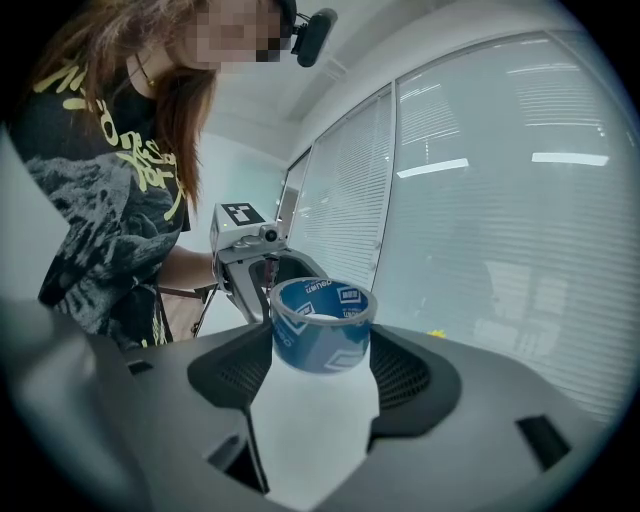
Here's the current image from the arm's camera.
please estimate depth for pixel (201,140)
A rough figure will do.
~162 centimetres
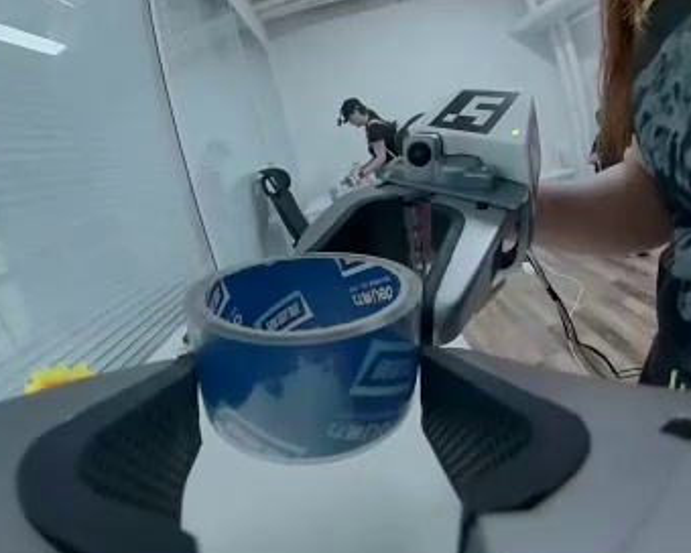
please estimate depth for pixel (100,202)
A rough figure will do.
~50 centimetres
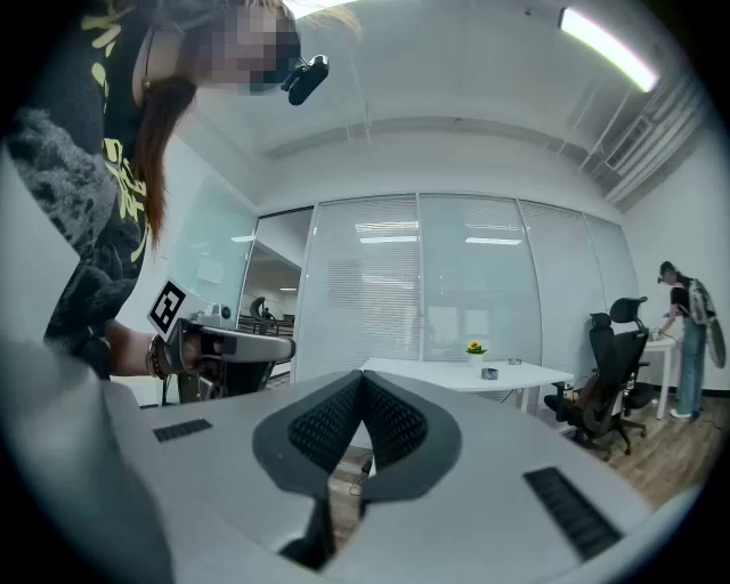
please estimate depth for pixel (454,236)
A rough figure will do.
~142 centimetres
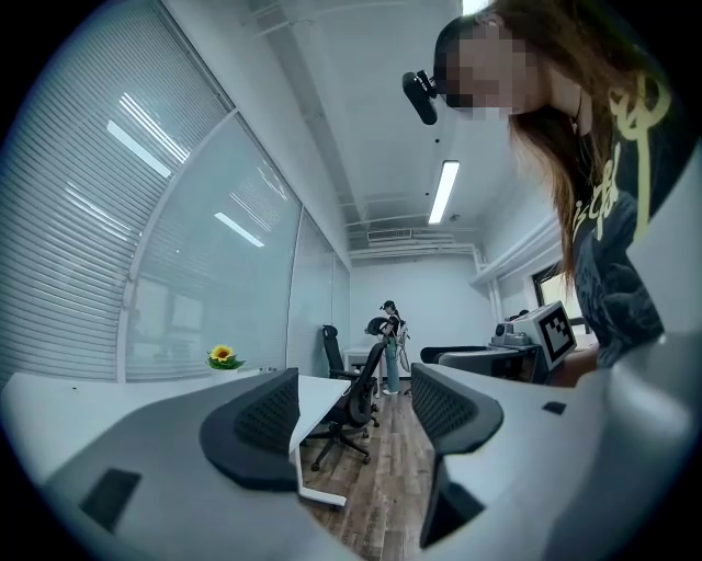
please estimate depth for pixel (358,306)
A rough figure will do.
~360 centimetres
